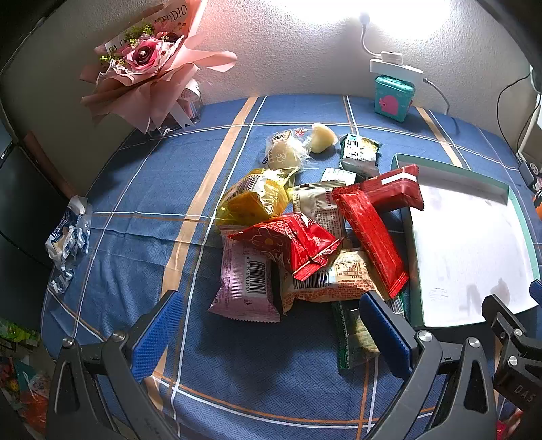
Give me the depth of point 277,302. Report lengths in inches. 7.5 inches
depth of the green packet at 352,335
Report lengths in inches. 6.4 inches
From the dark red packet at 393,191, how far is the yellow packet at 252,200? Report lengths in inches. 5.9 inches
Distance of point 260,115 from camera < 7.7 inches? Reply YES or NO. NO
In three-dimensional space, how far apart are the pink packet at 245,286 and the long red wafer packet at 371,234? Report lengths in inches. 5.0 inches
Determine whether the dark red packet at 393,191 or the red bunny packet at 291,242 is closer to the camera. The red bunny packet
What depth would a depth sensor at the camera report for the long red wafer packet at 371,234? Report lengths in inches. 7.2 inches
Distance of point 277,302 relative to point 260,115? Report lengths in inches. 14.6 inches
